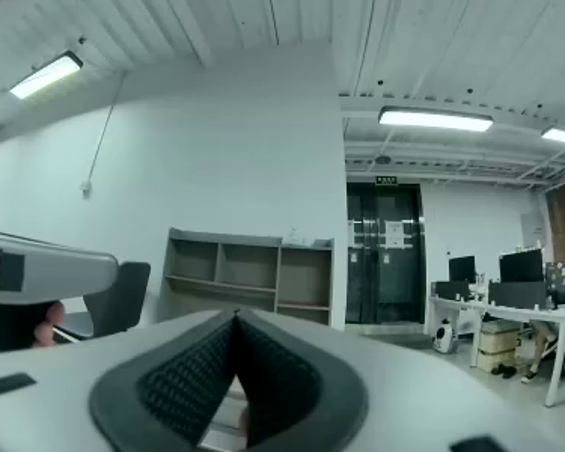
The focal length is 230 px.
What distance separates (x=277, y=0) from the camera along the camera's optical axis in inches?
45.87

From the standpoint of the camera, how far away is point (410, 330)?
3455 mm

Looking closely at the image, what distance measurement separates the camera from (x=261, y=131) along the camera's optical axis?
4.480ft

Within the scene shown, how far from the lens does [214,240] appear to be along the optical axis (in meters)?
1.166

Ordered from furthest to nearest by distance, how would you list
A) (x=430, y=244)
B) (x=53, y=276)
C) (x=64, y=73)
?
(x=430, y=244) > (x=64, y=73) > (x=53, y=276)

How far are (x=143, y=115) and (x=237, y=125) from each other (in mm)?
866

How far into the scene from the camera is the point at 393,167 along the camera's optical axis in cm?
360.3

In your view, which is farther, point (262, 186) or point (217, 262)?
point (262, 186)

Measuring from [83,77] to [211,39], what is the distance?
5.221ft

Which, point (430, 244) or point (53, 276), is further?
point (430, 244)

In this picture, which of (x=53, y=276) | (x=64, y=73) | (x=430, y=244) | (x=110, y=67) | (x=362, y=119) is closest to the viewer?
(x=53, y=276)

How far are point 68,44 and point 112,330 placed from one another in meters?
2.514

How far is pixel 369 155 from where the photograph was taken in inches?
129.24

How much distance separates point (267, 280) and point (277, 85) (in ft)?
4.267

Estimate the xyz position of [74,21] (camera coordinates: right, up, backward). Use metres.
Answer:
(-1.680, 1.708, -0.950)

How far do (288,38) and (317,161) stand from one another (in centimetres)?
114.3

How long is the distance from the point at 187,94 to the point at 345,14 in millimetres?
1360

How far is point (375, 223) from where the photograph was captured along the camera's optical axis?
12.862 ft

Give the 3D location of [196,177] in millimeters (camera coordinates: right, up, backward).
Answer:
(-542, 309, -1347)

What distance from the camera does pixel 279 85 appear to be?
4.676ft

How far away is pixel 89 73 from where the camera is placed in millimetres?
1538

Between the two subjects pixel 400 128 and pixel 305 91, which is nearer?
pixel 305 91

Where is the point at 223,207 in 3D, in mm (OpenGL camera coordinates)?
(-343, 109, -1296)
